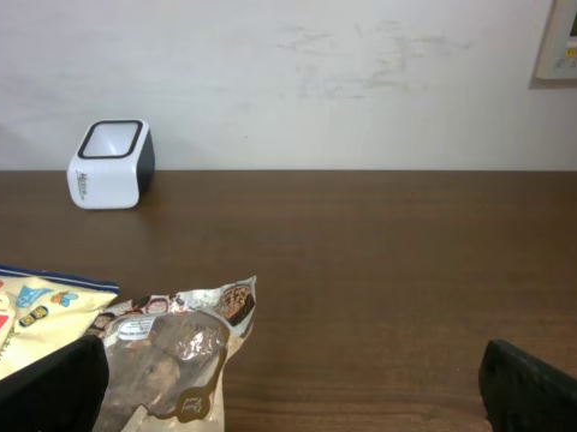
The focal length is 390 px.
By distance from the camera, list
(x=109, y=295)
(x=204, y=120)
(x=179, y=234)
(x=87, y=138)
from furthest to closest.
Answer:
(x=204, y=120) > (x=87, y=138) > (x=179, y=234) > (x=109, y=295)

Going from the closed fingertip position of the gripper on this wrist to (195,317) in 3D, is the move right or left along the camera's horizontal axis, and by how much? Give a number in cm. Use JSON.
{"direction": "left", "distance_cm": 7.2}

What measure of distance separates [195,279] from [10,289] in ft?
0.506

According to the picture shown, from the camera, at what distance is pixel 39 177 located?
2.059ft

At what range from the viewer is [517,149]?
609 millimetres

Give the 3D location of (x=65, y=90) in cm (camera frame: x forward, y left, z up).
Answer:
(58.9, 33.7, 19.0)

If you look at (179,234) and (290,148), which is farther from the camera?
(290,148)

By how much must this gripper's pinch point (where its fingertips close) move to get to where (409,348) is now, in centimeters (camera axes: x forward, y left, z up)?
(21.7, -9.6, -7.2)

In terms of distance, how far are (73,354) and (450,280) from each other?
14.49 inches

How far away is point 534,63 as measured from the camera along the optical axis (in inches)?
21.47

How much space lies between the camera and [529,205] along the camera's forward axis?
520 millimetres

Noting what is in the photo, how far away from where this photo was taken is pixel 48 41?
0.555 metres

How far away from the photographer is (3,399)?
6.4 centimetres

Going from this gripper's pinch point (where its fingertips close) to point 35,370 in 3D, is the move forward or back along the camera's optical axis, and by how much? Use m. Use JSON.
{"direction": "back", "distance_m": 0.021}

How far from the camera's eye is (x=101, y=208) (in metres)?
0.523

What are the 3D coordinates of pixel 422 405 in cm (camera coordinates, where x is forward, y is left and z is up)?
(26.9, -9.3, -13.1)

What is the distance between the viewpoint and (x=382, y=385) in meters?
0.283

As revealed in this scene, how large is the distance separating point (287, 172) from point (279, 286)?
28.3 centimetres

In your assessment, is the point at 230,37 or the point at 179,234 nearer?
the point at 179,234

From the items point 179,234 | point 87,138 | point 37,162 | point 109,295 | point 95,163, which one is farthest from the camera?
point 37,162

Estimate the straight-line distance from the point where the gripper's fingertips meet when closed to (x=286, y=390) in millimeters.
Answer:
208

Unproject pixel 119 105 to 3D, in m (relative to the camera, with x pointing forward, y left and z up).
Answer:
(0.596, 0.258, 0.170)

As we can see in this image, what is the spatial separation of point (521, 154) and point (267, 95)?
0.411m

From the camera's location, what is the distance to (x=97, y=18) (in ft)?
1.761

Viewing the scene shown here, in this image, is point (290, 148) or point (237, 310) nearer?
point (237, 310)

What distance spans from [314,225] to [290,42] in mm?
263

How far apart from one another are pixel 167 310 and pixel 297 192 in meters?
0.292
